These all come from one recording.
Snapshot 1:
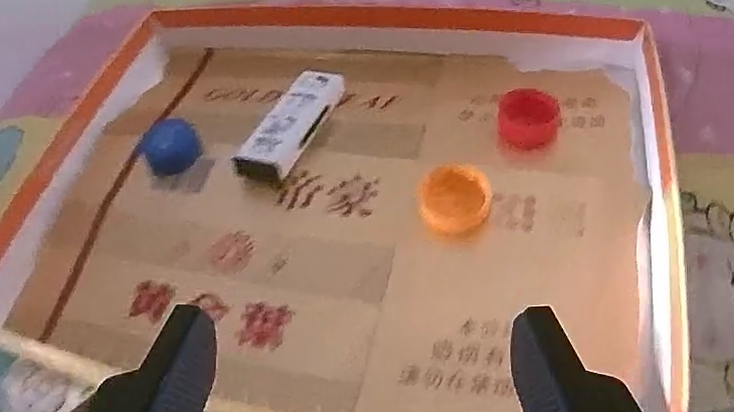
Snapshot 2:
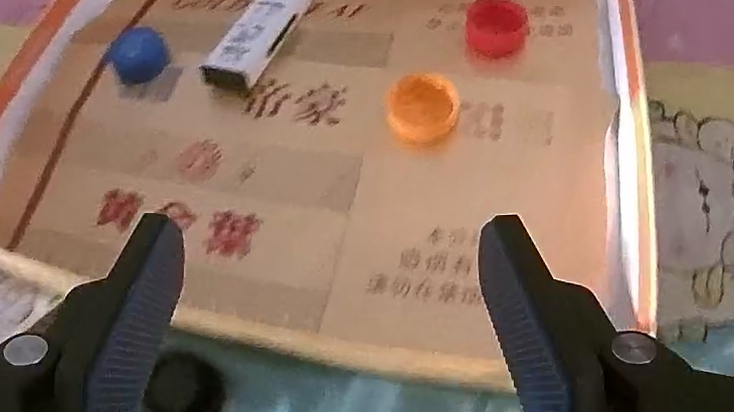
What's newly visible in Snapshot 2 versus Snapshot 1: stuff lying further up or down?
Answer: Down.
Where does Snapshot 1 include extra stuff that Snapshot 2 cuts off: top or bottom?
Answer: Top.
